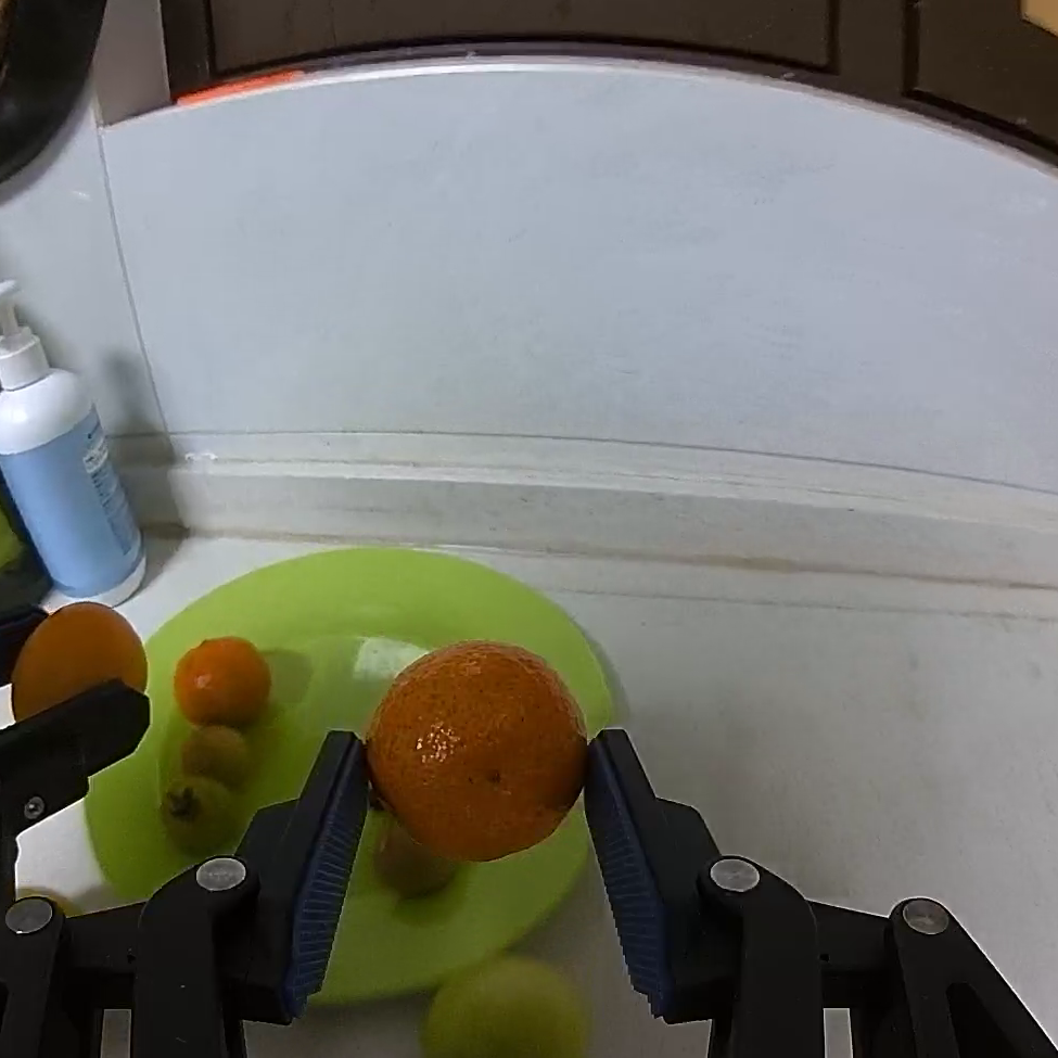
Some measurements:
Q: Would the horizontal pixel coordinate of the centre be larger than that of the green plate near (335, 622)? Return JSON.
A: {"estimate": "yes"}
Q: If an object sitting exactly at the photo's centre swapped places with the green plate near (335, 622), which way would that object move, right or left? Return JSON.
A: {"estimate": "left"}
